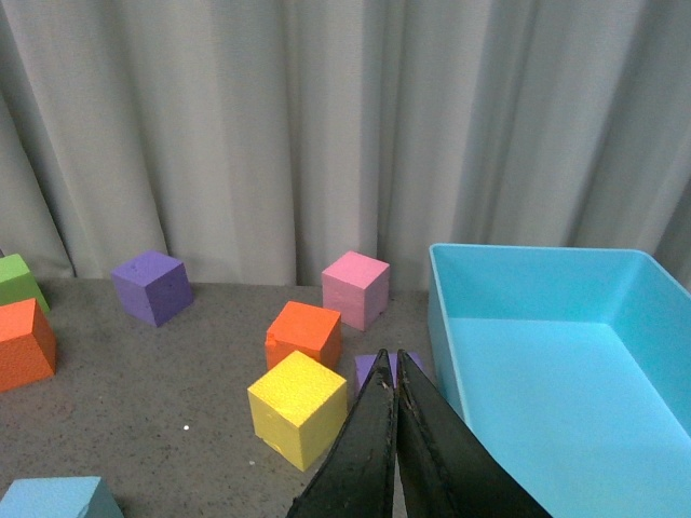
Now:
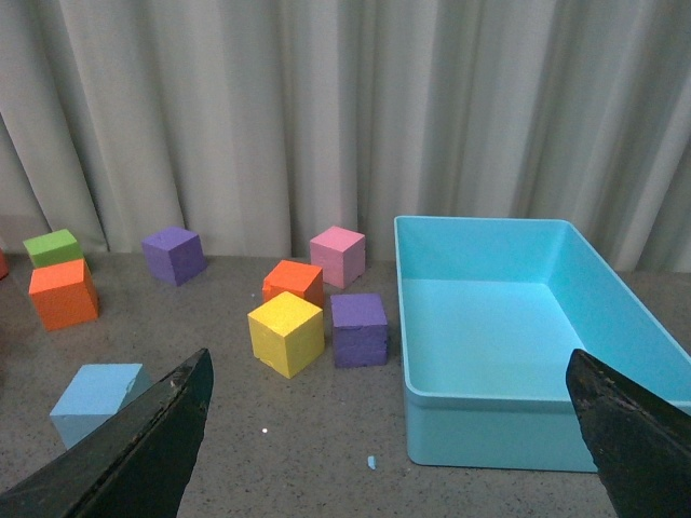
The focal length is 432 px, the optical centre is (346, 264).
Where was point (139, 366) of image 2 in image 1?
[96, 482]
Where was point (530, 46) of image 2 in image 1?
[609, 31]
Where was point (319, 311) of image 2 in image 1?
[341, 383]
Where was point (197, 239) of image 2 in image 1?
[181, 268]
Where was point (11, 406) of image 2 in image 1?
out of view
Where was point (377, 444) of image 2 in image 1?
out of view
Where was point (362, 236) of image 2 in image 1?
[386, 266]
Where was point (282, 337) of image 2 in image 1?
[295, 426]
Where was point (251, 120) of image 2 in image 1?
[248, 121]
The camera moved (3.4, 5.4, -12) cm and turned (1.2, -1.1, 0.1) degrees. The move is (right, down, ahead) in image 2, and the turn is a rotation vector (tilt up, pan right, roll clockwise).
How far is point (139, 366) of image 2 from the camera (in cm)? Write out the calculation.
Match in image 1: (96, 482)
Lens distortion: small
Without the rotation = (96, 482) rotated by (-1.2, 1.1, -0.1) degrees = (105, 491)
Shift in y = 491 - 366 = 125 px
Pixels from centre = 491 - 264 = 227 px
Depth = (focal length * move down - pixels from centre * move ahead) / shift = (432 * 5.4 - 227 * (-12)) / 125 = (2332.8 - (-2724)) / 125 = 5056.8 / 125 = 40.5 cm
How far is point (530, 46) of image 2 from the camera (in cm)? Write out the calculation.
Match in image 1: (609, 31)
Lens distortion: small
Without the rotation = (609, 31) rotated by (-1.2, 1.1, -0.1) degrees = (617, 39)
Shift in x = 617 - 530 = 87 px
Pixels from centre = 617 - 346 = 271 px
Depth = (focal length * move right - pixels from centre * move ahead) / shift = (432 * 3.4 - 271 * (-12)) / 87 = (1468.8 - (-3252)) / 87 = 4720.8 / 87 = 54.3 cm
